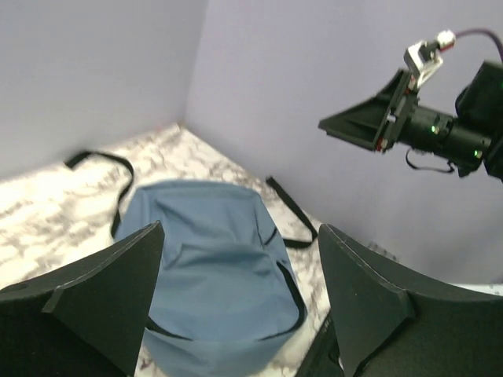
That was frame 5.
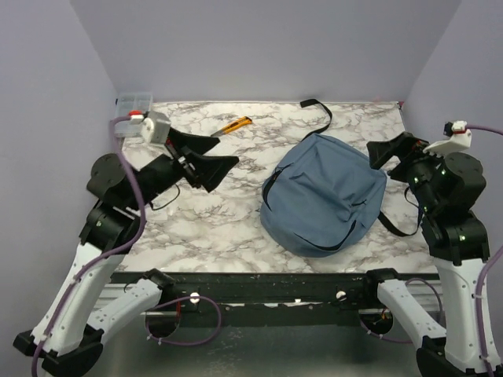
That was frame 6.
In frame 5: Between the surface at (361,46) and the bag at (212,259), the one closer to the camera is the bag at (212,259).
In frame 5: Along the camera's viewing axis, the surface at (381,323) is 7.8 cm out.
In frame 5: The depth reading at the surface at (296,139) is 89.3 cm.
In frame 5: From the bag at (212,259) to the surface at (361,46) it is 58.0 cm.
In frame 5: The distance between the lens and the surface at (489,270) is 76.7 cm.
